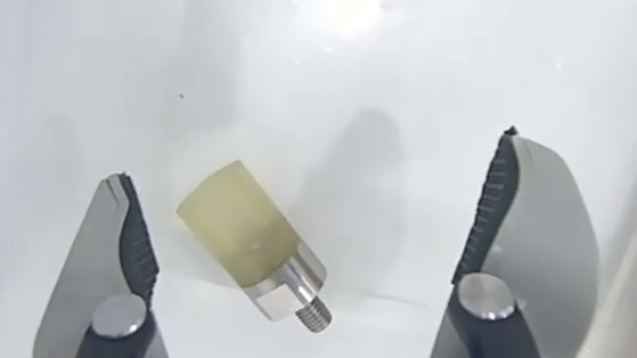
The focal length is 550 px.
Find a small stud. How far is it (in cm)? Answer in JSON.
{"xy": [250, 257], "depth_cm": 18.0}
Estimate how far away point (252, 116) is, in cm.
17.7
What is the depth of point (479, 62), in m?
0.18
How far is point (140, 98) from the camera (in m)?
0.17
